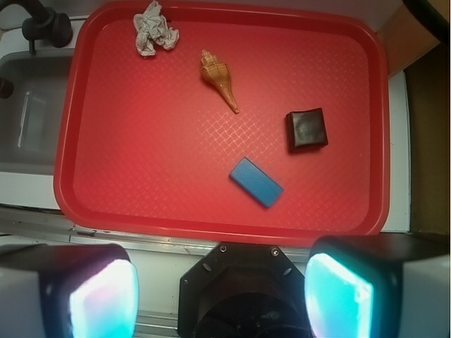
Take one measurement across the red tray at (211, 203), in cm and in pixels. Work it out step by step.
Real size: about 41.8 cm
Opposite edges: (65, 109), (388, 137)
Apparent size = sqrt((388 - 65)^2 + (137 - 109)^2) = 324 px
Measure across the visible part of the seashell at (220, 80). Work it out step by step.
Real size: about 2.6 cm
Opposite edges: (213, 87), (229, 73)
Apparent size = sqrt((229 - 213)^2 + (87 - 73)^2) = 21 px
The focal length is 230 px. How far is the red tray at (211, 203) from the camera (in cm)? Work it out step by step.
Distance = focal length * real size / apparent size = 230 * 41.8 / 324 = 29.7 cm
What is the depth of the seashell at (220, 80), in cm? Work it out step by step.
Distance = focal length * real size / apparent size = 230 * 2.6 / 21 = 28.5 cm
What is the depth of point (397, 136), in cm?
29.9
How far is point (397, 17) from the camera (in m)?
0.269
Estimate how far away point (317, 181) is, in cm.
29.3
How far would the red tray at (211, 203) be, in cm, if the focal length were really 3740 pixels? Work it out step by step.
Distance = focal length * real size / apparent size = 3740 * 41.8 / 324 = 482.5 cm
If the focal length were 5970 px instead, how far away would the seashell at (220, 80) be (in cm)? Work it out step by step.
Distance = focal length * real size / apparent size = 5970 * 2.6 / 21 = 739.1 cm
